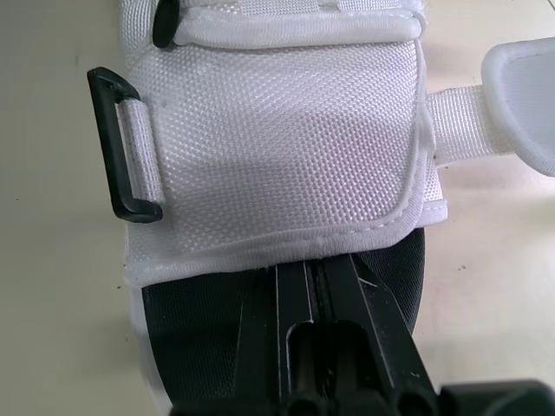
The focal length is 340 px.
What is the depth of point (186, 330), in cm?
9.4
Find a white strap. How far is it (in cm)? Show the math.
Location: (141, 158)
Opposite edges: (131, 100), (149, 200)
Apparent size = sqrt((149 - 131)^2 + (200 - 100)^2) = 102 px
Actual size: about 2.6 cm
Distance from the camera = focal length * actual size / apparent size = 340 * 2.6 / 102 = 8.7 cm
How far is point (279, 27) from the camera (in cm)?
8.8
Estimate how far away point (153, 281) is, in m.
0.083
